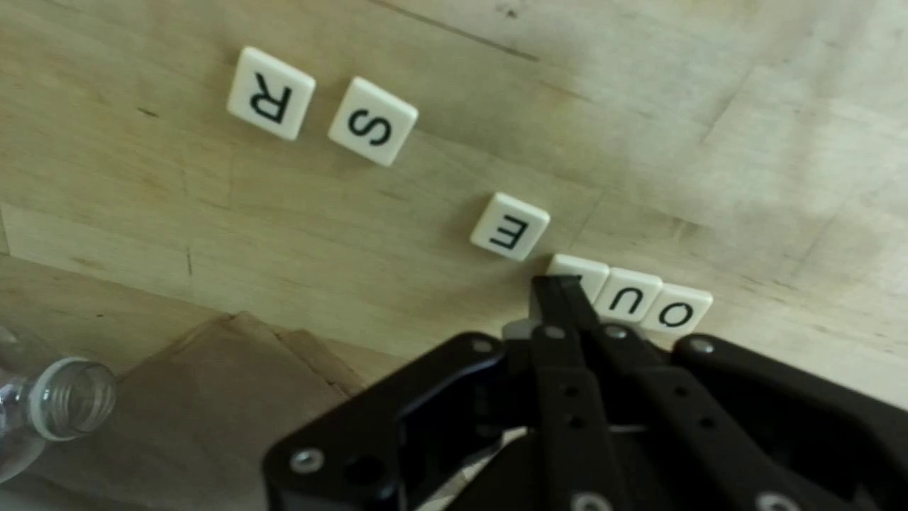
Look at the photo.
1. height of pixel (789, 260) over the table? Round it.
Its height is 0 cm.
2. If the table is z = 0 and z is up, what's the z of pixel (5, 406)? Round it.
Its height is 3 cm.
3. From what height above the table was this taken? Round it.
The camera is at 13 cm.
